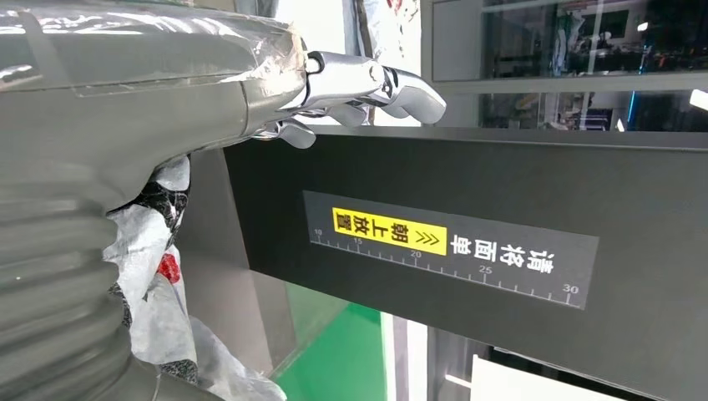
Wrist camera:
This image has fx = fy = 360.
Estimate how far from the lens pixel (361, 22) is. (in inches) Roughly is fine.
17 inches
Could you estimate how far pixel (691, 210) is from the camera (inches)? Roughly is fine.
7 inches
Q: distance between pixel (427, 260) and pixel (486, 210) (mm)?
60 millimeters
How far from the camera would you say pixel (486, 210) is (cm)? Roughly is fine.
22 centimeters
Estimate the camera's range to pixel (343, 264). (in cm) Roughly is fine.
31 centimeters
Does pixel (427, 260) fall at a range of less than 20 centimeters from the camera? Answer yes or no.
no
